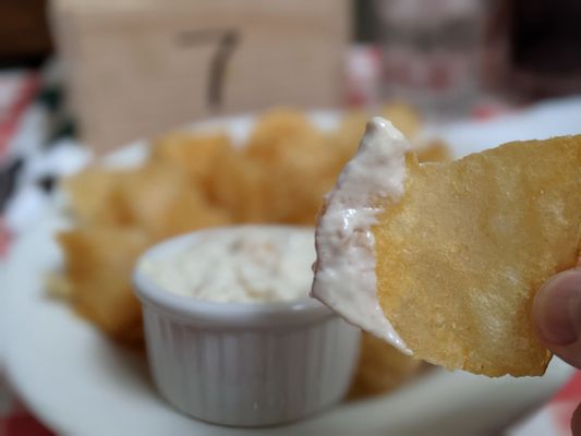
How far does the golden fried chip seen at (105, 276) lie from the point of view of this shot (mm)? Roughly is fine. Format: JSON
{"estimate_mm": 377}
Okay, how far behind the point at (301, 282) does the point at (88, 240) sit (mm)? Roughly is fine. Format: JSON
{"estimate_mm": 53}
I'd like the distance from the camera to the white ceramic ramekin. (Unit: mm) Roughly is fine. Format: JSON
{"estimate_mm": 321}
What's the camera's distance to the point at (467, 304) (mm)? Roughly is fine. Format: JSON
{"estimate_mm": 266}
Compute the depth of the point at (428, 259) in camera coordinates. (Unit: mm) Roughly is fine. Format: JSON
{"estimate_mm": 265}
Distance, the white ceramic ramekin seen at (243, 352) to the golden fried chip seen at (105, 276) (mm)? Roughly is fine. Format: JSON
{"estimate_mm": 76}
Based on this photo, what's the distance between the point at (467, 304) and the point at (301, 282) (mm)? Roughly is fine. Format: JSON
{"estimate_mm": 75}
